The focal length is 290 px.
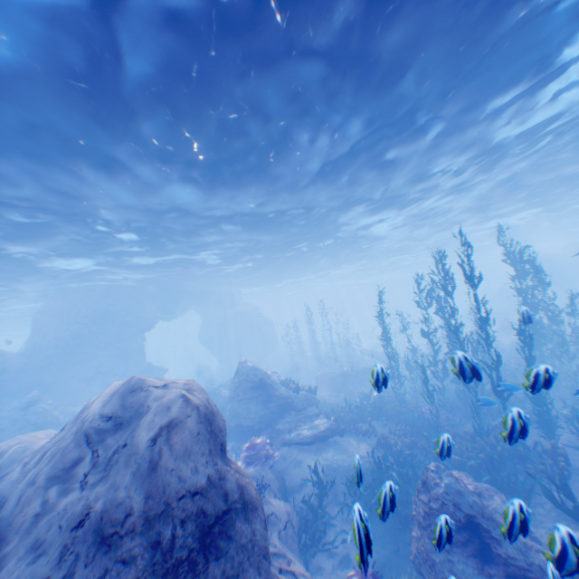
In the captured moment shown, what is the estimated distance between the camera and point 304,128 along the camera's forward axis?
32.6 ft

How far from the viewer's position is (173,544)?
155 inches

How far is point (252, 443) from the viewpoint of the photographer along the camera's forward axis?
10.6 meters

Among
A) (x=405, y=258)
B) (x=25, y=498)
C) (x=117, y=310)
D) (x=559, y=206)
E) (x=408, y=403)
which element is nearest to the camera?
(x=25, y=498)

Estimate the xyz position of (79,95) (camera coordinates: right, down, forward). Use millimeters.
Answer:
(-5214, -4810, 7176)

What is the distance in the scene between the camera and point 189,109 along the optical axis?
8.25m

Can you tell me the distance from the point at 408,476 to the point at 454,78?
1306 centimetres

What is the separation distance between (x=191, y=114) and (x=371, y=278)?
185ft

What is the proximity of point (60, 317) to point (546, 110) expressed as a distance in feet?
106

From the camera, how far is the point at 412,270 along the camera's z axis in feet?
197

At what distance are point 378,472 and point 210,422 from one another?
770cm

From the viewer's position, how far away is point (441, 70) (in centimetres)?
852

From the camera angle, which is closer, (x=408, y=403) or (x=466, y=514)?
(x=466, y=514)

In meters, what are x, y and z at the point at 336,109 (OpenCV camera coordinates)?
(1.50, -5.80, 9.34)

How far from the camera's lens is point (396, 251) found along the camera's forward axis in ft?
119

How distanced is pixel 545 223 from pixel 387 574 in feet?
143

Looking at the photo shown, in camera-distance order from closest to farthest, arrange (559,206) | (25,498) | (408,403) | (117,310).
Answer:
1. (25,498)
2. (408,403)
3. (117,310)
4. (559,206)

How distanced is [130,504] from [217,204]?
12712 millimetres

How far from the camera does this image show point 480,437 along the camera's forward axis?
11.1 metres

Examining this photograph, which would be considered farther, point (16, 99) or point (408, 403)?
point (408, 403)

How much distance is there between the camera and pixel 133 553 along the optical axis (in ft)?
12.4

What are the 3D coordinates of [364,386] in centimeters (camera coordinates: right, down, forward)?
(574, 748, 2227)
